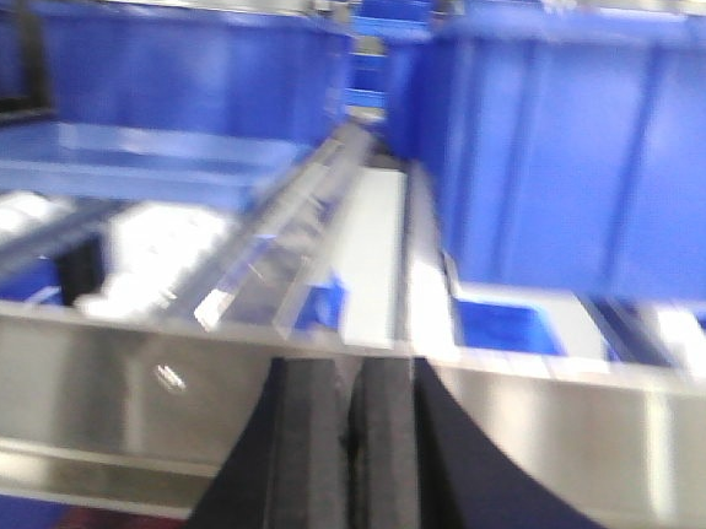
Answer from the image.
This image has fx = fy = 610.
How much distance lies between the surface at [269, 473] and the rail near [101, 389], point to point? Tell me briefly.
About 8.0 inches, straight-line.
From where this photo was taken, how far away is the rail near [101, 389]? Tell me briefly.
Looks like 10.2 inches.
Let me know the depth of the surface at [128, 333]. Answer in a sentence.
It's roughly 9.9 inches from the lens.
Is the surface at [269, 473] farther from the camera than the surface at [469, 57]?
nope
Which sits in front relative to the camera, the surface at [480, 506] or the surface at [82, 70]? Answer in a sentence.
The surface at [480, 506] is the nearer one.
